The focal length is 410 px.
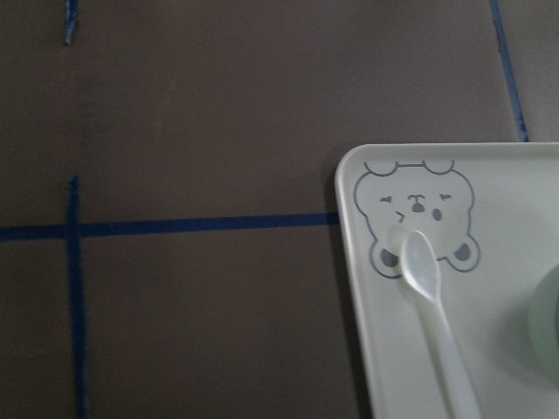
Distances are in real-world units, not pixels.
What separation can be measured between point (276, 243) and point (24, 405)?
21.4 centimetres

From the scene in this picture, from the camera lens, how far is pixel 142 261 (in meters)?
0.315

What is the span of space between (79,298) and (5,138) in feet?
0.461

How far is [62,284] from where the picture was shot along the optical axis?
0.302m

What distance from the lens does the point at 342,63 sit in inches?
15.33

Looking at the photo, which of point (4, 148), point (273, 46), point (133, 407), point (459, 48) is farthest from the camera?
point (459, 48)

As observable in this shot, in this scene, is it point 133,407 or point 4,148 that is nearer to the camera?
point 133,407

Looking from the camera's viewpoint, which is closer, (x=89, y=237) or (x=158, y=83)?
(x=89, y=237)

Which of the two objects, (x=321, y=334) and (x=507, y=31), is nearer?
(x=321, y=334)

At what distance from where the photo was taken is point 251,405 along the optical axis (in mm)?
307

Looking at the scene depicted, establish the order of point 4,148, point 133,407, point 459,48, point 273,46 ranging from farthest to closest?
point 459,48, point 273,46, point 4,148, point 133,407

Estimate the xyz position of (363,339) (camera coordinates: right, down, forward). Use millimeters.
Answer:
(68, 104, 328)

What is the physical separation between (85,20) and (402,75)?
295 mm

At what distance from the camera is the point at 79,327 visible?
0.298m

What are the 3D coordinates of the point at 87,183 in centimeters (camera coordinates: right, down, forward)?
(-15.2, -2.2, 32.2)

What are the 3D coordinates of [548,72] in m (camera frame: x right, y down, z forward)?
(0.289, -0.150, 0.433)

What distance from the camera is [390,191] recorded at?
363 mm

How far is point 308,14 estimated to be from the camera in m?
0.397

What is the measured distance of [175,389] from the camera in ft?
0.988

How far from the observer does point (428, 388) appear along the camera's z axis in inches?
12.84

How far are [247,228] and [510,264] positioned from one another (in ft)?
0.790

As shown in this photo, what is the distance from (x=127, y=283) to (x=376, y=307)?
199 mm
